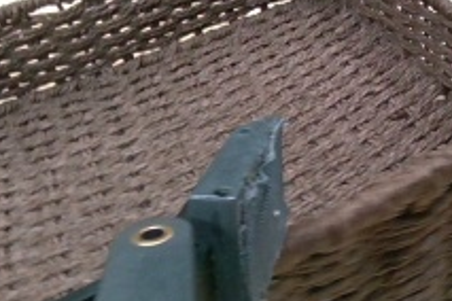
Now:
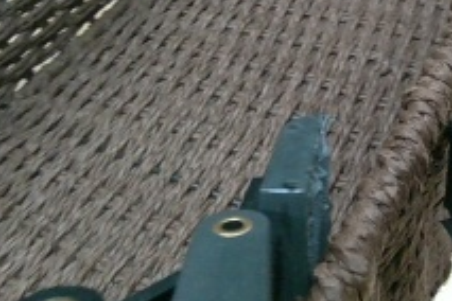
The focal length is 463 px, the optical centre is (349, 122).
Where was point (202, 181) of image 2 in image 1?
hidden
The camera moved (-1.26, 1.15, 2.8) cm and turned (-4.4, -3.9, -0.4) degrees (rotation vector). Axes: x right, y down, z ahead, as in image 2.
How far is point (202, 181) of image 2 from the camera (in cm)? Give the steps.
In image 1: hidden, so can't triangulate
Estimated depth: about 21.2 cm
